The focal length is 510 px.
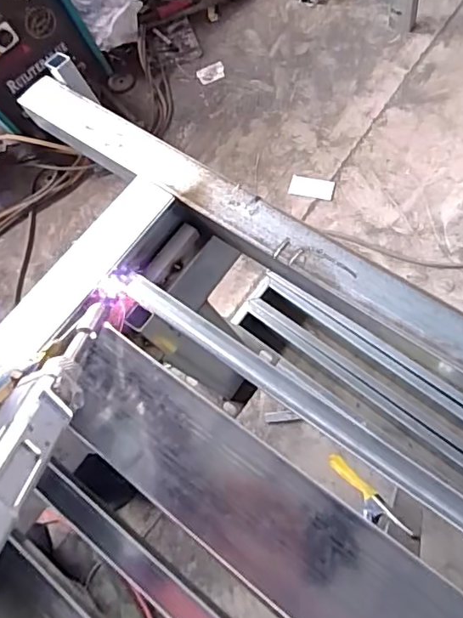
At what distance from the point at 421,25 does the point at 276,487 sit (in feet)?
5.488

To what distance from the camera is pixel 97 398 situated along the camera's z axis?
1.495ft

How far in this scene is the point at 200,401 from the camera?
43.8cm

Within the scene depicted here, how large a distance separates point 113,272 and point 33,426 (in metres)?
0.169

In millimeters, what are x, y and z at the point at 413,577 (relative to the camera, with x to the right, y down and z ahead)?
(128, 174, 369)

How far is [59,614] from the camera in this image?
41.6cm

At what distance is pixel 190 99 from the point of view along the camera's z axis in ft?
5.329

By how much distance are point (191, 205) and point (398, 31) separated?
57.33 inches

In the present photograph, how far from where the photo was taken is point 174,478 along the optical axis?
1.386 feet

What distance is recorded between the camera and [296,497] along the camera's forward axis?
39.8cm

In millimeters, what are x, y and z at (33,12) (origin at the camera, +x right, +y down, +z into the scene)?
(-514, -802, 1313)

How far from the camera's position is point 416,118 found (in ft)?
4.656

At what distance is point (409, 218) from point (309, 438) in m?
0.917

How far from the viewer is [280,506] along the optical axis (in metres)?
0.399

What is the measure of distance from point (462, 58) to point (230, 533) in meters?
1.606

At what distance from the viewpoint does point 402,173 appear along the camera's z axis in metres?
1.367

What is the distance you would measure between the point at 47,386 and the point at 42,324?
0.470ft

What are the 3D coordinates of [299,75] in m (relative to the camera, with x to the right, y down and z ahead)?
(0.230, -0.781, 1.541)
